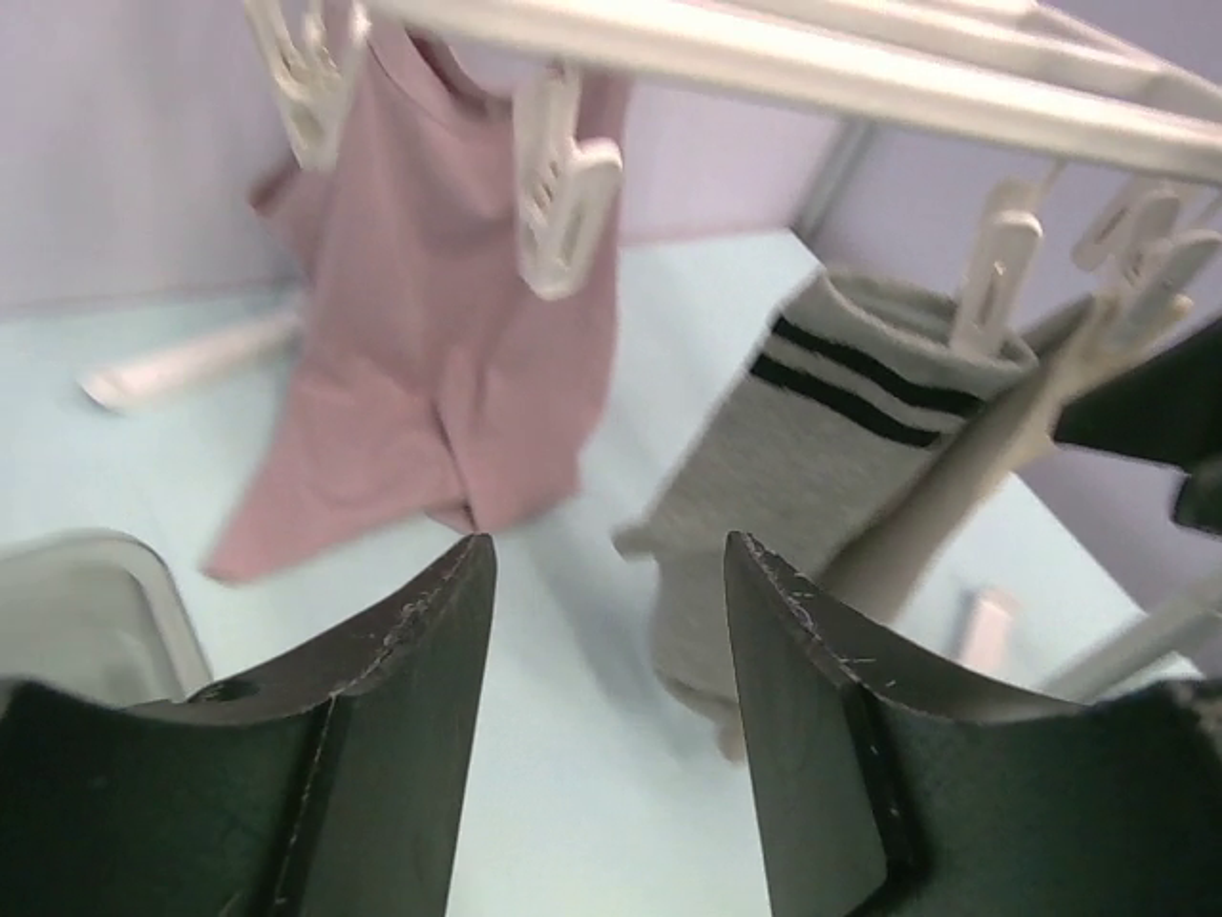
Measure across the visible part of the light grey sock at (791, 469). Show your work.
Physical size ≈ 7.2 cm
Edge pixels: (719, 407), (860, 528)
Size in pixels = sqrt((860 - 719)^2 + (528 - 407)^2) = 186 px
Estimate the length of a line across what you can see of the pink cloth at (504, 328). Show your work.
Physical size ≈ 22.9 cm
Edge pixels: (311, 302), (614, 343)
Size in pixels = sqrt((614 - 311)^2 + (343 - 302)^2) = 306 px
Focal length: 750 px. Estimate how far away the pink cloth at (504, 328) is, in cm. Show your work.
Depth = focal length * physical size / size in pixels = 750 * 22.9 / 306 = 56.1 cm
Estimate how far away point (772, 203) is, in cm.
93.1
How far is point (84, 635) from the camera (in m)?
0.421
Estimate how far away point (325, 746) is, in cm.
6.5
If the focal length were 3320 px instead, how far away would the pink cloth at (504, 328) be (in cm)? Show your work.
Depth = focal length * physical size / size in pixels = 3320 * 22.9 / 306 = 248.5 cm
